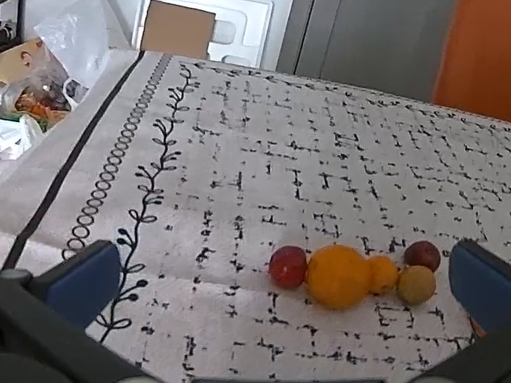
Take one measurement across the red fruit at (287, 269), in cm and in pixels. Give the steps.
Actual span: about 2.6 cm
Opposite edges: (287, 245), (287, 288)
Span in pixels = 288 - 245 = 43 px
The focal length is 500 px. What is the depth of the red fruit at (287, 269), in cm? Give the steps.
Depth = focal length * actual span / span in pixels = 500 * 2.6 / 43 = 30.2 cm
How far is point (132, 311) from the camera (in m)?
0.25
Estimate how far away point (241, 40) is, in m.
1.81
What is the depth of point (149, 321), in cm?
24.5
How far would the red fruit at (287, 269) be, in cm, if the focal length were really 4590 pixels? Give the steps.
Depth = focal length * actual span / span in pixels = 4590 * 2.6 / 43 = 277.5 cm
